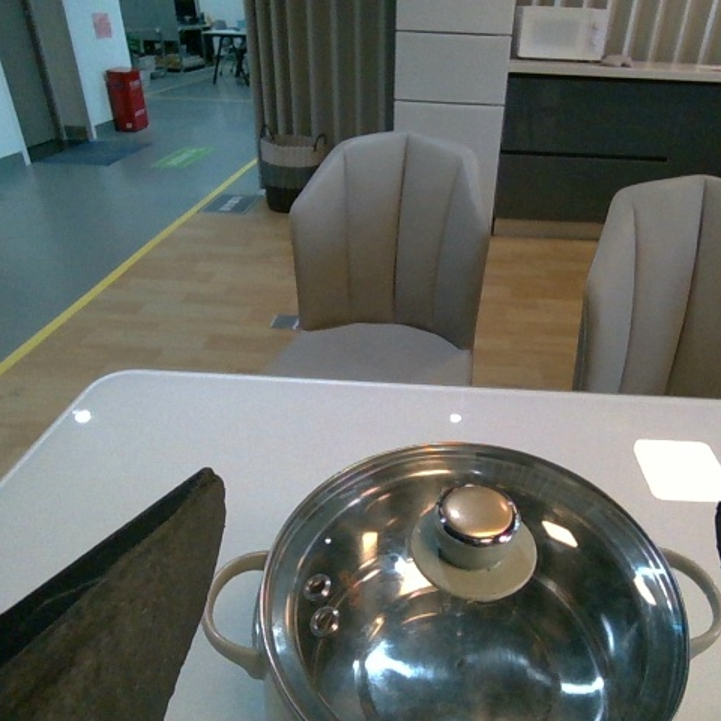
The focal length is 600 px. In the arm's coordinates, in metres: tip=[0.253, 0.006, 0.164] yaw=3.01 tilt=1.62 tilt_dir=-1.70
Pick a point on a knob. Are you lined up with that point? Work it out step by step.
Knob: at (475, 518)
Spot straight below the gripper: below the image
Offset right in the image ~ 0.027 m
Offset up in the image ~ 0.160 m
Image right, in the arm's axes = (cos(yaw), sin(yaw)) = (cos(3.01), sin(3.01)) = (-0.991, 0.131)
Image up, in the arm's axes = (-sin(yaw), cos(yaw)) = (-0.131, -0.991)
Move = offset right * image right + offset up * image up = 0.027 * (-0.991, 0.131) + 0.160 * (-0.131, -0.991) = (-0.048, -0.155) m
Target = tip + move = (0.253, 0.006) + (-0.048, -0.155) = (0.205, -0.149) m
Distance to move = sqrt((-0.048)**2 + (-0.155)**2) = 0.162 m
Lined up (within 0.02 m)? 0.162 >= 0.02, so no
